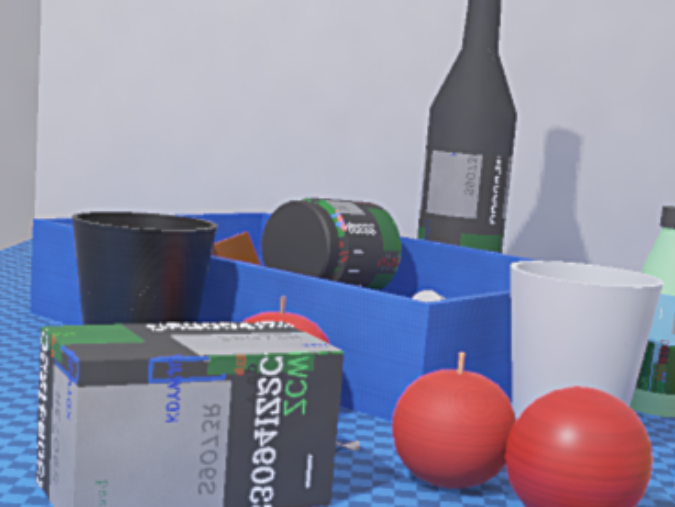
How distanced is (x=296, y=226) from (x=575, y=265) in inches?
10.21

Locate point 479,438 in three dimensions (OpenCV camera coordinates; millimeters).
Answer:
(68, 88, 546)

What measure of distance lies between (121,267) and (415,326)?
179 millimetres

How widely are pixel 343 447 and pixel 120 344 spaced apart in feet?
0.545

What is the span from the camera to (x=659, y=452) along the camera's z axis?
2.188 ft

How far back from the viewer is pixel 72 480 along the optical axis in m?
0.474

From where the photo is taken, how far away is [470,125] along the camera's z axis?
3.172ft

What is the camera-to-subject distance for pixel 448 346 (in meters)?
0.686

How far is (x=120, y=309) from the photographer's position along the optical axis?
69.5 cm

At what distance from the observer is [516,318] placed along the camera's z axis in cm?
65.0

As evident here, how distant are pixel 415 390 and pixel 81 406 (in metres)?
0.174

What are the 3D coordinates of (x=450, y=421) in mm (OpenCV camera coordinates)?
(54, 80, 546)

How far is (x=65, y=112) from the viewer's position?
135.4 cm

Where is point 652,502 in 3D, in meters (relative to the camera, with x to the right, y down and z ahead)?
(0.160, 0.126, 0.577)

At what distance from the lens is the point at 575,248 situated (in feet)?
4.423

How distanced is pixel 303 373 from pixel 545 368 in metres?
0.177

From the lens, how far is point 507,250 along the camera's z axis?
1352 mm
